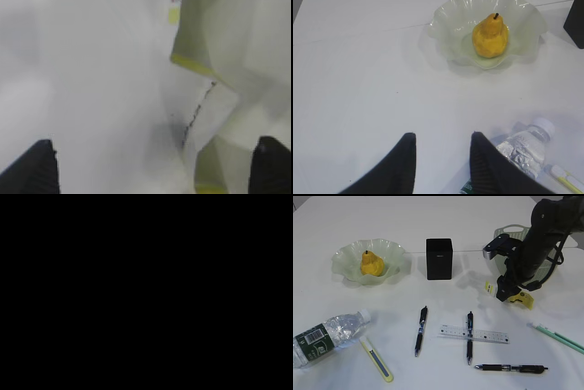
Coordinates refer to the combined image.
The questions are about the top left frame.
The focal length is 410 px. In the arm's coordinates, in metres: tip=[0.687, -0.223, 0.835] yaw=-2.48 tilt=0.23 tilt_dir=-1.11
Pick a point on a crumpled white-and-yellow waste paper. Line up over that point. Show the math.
Crumpled white-and-yellow waste paper: at (217, 87)
Where the gripper would land: (146, 108)
Gap right in the image ≈ 0.028 m
Gap up in the image ≈ 0.007 m
Image right, in the arm's axes = (cos(yaw), sin(yaw)) = (cos(-2.48), sin(-2.48)) = (-0.789, -0.614)
Image up, in the arm's axes = (-sin(yaw), cos(yaw)) = (0.614, -0.789)
Move = gap right × image right + gap up × image up = 0.028 × (-0.789, -0.614) + 0.007 × (0.614, -0.789) = (-0.018, -0.023) m
New position = tip + move = (0.687, -0.223) + (-0.018, -0.023) = (0.669, -0.246) m
Length of the move = √((-0.018)² + (-0.023)²) = 0.029 m
Already lined up (within 0.02 m)? 0.029 ≥ 0.02, so no
